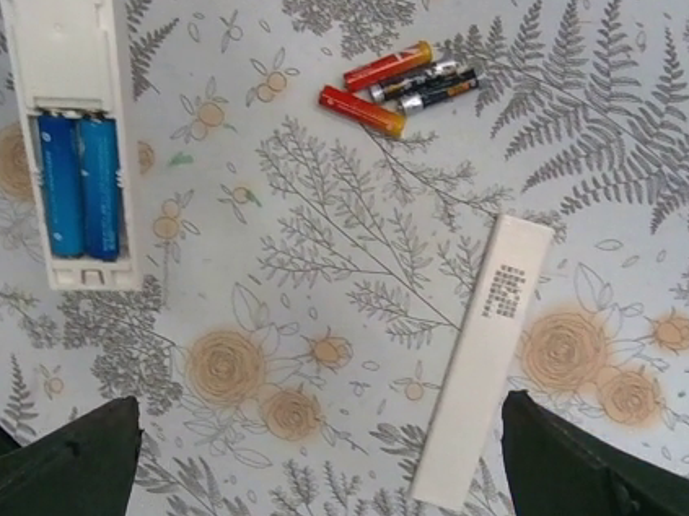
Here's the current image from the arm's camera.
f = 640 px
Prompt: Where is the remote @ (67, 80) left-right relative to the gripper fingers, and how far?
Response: Left 7.0 cm.

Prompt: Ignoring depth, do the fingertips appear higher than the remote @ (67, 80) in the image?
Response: No.

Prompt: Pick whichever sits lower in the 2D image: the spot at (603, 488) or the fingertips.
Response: The spot at (603, 488).

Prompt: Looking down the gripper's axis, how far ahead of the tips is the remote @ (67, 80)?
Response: 8.4 cm.

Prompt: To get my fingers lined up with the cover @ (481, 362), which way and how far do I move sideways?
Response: Right 7.8 cm.

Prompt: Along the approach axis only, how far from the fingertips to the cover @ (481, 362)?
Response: 11.3 cm.

